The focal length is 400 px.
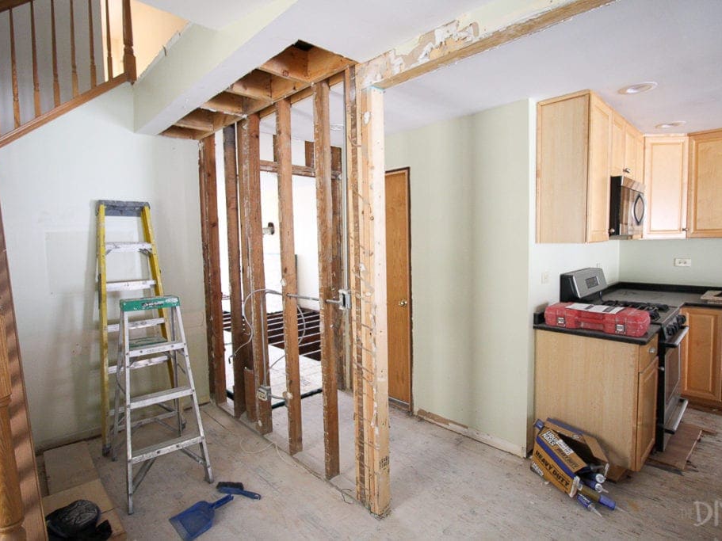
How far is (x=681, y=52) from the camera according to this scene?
1756mm

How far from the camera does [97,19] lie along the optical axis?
10.8 ft

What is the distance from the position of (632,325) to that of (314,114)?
2.15 meters

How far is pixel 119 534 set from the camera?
1.83 metres

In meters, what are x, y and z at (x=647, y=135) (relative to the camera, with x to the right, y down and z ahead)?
(2.37, -1.12, 3.23)

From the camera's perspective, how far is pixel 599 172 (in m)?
2.43

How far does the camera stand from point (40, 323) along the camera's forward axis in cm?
280

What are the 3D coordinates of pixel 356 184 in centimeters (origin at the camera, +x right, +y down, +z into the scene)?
(-2, -43, 199)

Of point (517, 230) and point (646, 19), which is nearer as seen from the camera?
point (646, 19)

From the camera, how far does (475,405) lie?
2794 millimetres

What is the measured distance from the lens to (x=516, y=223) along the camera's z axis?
8.20 feet

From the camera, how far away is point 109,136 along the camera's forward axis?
300 cm

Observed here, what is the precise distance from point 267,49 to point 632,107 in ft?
7.51

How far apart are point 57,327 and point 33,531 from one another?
1.94 metres

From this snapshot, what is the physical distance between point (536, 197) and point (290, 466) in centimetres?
230

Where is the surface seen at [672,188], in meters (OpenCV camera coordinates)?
(2.67, -0.70, 3.33)

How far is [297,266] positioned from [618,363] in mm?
6131

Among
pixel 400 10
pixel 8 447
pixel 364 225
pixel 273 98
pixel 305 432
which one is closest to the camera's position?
pixel 8 447

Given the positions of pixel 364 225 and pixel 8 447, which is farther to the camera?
pixel 364 225

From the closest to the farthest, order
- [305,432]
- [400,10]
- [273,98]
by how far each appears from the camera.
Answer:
[400,10] → [273,98] → [305,432]

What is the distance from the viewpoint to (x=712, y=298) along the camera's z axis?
3.11m

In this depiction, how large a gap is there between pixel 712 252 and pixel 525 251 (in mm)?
2346
